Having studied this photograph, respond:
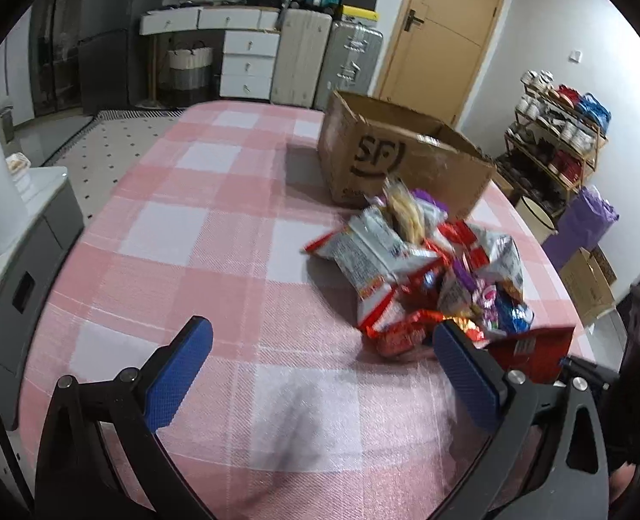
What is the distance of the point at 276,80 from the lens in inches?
73.44

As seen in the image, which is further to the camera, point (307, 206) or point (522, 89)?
point (522, 89)

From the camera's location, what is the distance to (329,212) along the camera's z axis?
39.3 centimetres

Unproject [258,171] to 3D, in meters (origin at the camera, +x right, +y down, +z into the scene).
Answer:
(-0.105, -0.148, 0.424)

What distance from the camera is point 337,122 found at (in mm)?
381

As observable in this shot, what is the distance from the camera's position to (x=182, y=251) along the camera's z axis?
0.292 metres

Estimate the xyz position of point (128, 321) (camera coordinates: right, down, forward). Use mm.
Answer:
(-197, 66, 218)

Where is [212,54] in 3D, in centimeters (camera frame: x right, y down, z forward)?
(-94.7, -175.8, 165.3)

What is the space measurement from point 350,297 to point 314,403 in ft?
0.426

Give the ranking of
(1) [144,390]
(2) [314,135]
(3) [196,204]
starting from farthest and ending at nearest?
(2) [314,135]
(3) [196,204]
(1) [144,390]

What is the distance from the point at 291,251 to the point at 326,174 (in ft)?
0.579

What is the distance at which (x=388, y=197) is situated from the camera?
0.988ft

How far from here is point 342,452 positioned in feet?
0.624

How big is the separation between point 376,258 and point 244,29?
7.486 feet

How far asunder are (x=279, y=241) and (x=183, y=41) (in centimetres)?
250.4

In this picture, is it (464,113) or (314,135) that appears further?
(464,113)

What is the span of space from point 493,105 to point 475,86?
0.442 meters

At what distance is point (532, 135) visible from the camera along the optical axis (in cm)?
169.1

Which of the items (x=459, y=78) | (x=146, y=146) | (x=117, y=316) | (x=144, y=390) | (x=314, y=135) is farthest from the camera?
(x=459, y=78)

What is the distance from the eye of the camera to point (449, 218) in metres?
0.438

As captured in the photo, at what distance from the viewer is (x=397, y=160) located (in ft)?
1.147

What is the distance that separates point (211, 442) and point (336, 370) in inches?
5.45

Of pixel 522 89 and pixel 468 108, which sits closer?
pixel 522 89
